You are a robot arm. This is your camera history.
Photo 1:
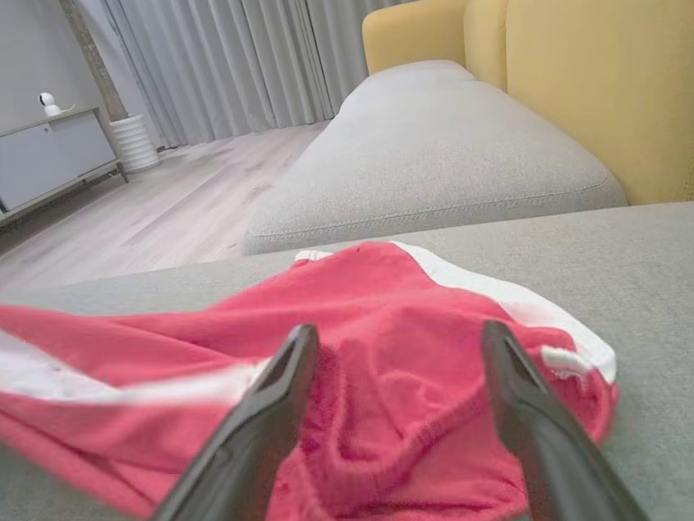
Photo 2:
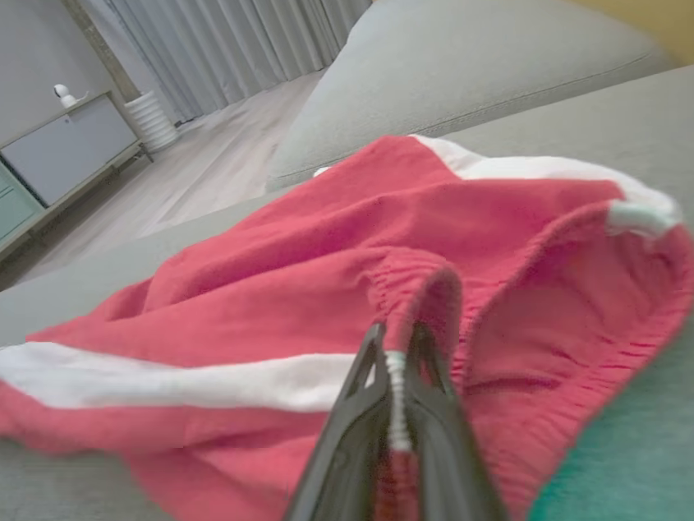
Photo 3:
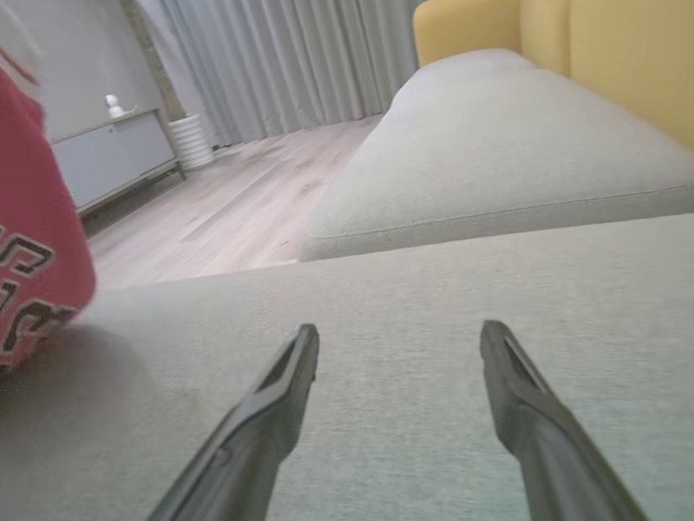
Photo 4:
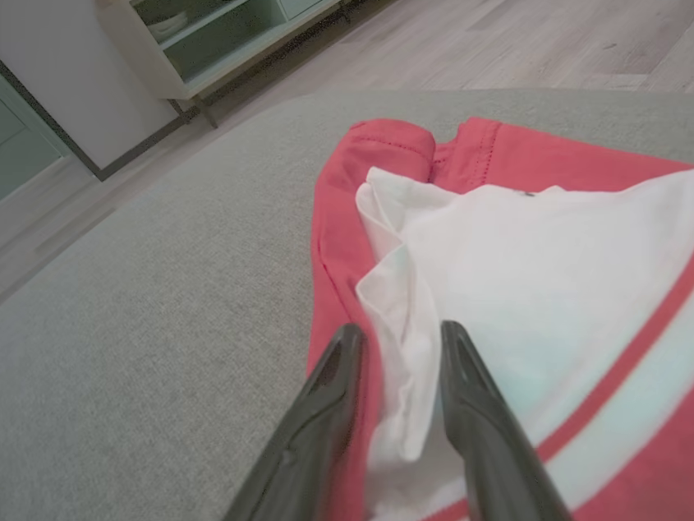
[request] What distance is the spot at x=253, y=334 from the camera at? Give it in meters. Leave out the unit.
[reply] 0.16
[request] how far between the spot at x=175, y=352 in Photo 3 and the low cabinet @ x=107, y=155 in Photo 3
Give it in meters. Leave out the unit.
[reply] 2.58
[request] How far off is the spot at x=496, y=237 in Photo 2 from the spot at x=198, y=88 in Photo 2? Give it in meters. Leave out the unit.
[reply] 4.12
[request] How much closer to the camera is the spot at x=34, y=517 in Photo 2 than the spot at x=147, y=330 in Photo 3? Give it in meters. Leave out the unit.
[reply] 0.17
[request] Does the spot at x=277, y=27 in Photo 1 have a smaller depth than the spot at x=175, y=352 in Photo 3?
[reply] no
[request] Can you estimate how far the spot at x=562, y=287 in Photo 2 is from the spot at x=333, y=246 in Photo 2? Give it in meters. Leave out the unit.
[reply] 0.10
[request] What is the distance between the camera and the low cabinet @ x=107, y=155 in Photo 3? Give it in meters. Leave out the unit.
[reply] 2.47
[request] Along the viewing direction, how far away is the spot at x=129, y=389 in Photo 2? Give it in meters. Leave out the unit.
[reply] 0.16
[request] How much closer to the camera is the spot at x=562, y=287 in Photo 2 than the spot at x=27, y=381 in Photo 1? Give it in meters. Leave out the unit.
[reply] 0.06
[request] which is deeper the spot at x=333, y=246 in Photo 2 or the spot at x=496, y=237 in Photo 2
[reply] spot at x=333, y=246 in Photo 2
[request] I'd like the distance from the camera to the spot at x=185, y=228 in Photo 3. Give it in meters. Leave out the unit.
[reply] 2.01
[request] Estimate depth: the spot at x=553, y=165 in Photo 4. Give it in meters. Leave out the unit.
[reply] 0.15
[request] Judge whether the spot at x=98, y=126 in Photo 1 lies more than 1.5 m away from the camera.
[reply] yes
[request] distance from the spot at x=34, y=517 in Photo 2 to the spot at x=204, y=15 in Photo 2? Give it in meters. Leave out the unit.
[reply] 3.97
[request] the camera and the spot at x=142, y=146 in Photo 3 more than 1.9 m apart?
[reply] yes
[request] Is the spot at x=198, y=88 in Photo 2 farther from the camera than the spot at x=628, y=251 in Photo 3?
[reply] yes
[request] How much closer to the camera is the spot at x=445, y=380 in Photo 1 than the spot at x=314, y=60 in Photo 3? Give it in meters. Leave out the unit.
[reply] 3.34
